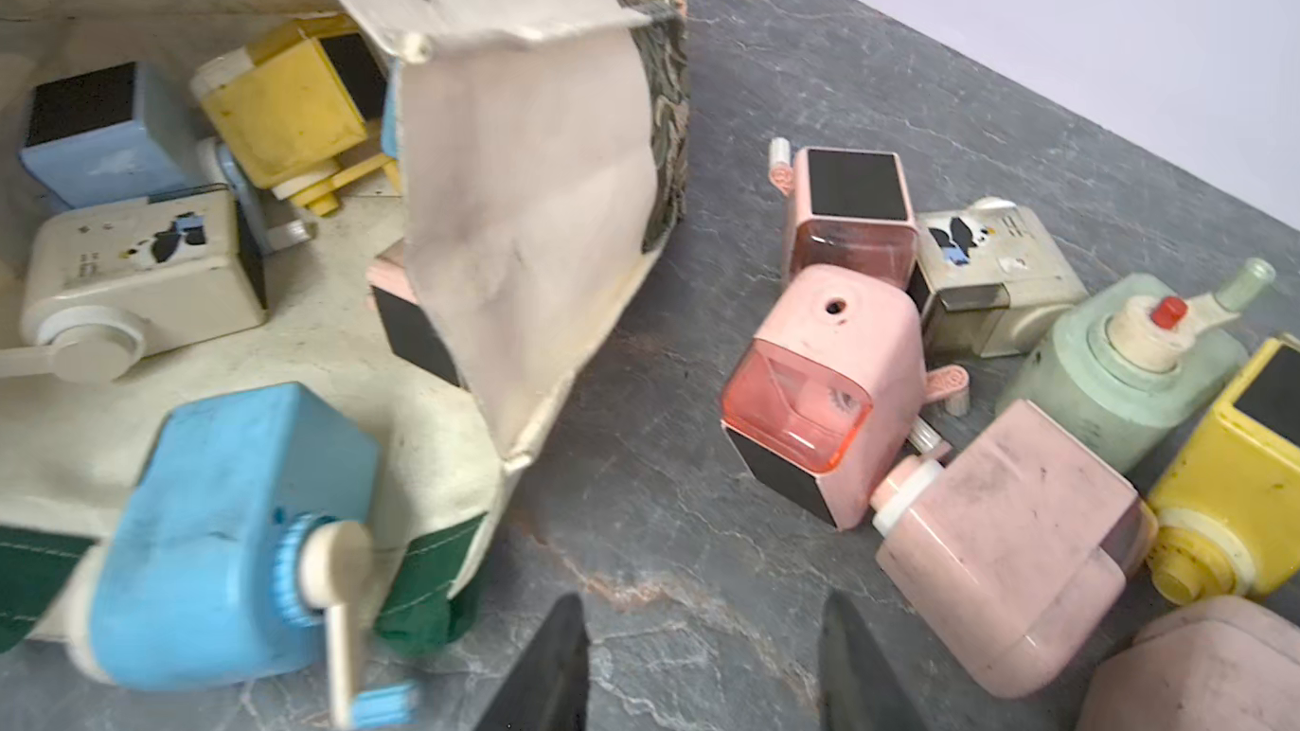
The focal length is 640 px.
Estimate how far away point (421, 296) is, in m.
0.17
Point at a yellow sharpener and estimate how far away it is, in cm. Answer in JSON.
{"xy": [1288, 464], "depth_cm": 21.0}
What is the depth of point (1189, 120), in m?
0.42
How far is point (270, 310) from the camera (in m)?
0.33
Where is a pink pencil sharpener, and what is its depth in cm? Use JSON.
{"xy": [1023, 531], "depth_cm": 22.0}
